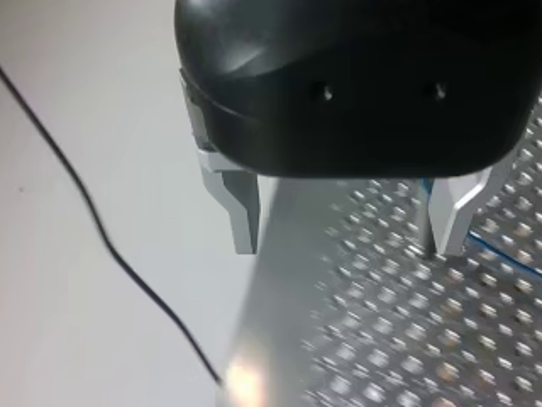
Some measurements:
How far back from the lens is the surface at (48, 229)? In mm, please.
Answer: 407mm from the camera.
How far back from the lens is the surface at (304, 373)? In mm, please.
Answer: 310mm from the camera.
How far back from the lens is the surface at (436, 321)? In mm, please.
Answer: 309mm from the camera.
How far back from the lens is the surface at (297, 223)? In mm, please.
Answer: 364mm from the camera.
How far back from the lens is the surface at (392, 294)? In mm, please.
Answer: 323mm from the camera.
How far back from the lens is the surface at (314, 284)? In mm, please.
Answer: 338mm from the camera.
